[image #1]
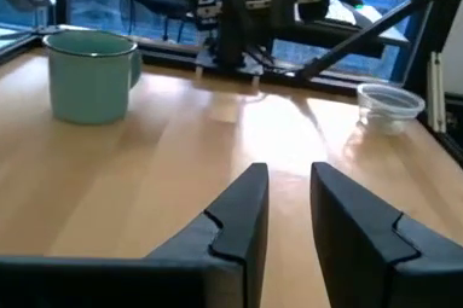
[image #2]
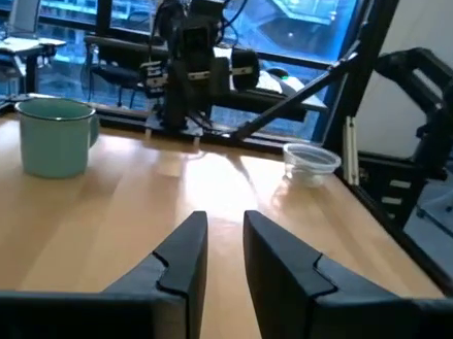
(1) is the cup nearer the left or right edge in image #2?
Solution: Left.
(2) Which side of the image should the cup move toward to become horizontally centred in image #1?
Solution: Right.
